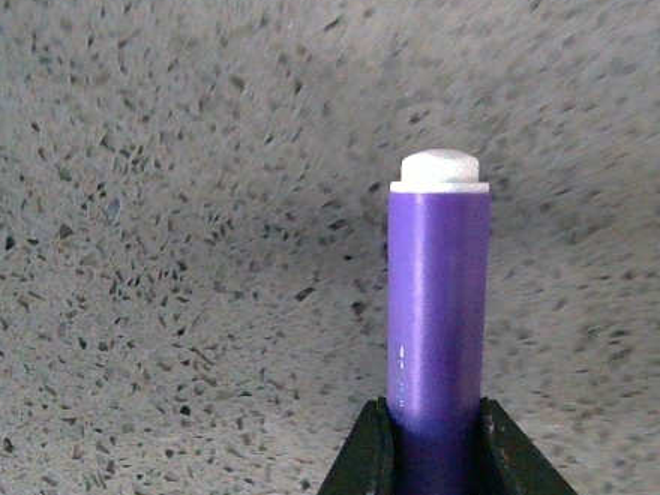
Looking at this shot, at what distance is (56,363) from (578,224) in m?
0.106

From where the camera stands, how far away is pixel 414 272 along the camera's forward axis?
3.46 inches

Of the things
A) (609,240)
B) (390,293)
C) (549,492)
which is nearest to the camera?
(549,492)

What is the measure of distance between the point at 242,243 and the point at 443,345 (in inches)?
1.88

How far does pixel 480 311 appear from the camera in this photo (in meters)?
0.090

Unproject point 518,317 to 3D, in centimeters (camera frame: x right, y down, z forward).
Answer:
(3.7, 1.4, 11.5)

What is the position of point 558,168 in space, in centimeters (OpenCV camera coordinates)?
(4.4, -1.5, 11.4)

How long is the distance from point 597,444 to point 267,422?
0.218 ft

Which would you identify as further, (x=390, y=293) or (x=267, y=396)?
(x=267, y=396)

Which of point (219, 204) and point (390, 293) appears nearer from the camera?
point (390, 293)

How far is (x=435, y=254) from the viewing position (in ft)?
0.283

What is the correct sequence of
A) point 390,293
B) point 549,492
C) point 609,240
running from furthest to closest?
1. point 609,240
2. point 390,293
3. point 549,492

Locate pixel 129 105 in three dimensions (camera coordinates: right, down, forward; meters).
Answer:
(-0.038, -0.027, 0.119)

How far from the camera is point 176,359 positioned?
118 mm

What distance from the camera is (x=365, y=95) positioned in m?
0.116

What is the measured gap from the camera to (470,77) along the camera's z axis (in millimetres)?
115

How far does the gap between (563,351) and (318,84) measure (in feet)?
0.231

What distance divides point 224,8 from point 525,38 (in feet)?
0.188

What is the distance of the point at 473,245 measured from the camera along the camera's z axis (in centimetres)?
8.7

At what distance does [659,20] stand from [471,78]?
0.124ft

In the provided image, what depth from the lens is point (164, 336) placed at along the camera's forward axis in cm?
11.8

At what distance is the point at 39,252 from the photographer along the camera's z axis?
119mm

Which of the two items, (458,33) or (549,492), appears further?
(458,33)
